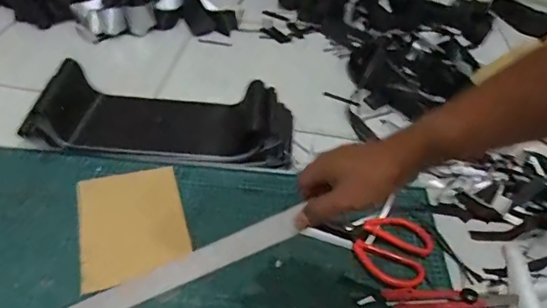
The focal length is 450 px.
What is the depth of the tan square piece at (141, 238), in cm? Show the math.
Edges: (79, 252), (189, 234)
Actual size ≈ 16.0 cm
Apparent size = √((189 - 79)² + (252 - 234)²) = 111 px
Depth = focal length · actual size / apparent size = 450 · 16.0 / 111 = 64.9 cm
